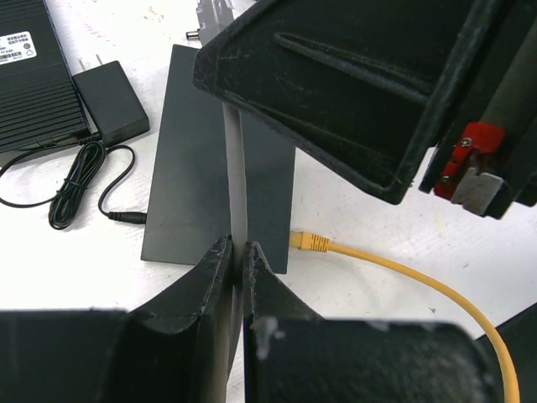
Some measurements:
1. With the white label as the goal, is the required motion of the plug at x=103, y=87 to the left or to the right in the image?
Left.
2. Is the plug more than 5.4 cm wide? True or false?
False.
